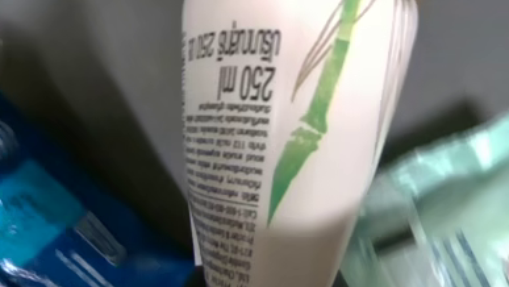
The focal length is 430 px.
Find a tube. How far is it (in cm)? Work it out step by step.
Location: (300, 19)
Endpoints: (183, 117), (381, 142)
Apparent size = sqrt((381 - 183)^2 + (142 - 117)^2) = 200 px
Physical size ≈ 3.5 cm
Depth = focal length * physical size / apparent size = 430 * 3.5 / 200 = 7.5 cm
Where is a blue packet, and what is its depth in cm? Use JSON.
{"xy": [69, 267], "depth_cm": 10.2}
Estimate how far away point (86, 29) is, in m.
0.126
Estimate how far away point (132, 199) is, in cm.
13.2
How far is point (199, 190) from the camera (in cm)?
7.4
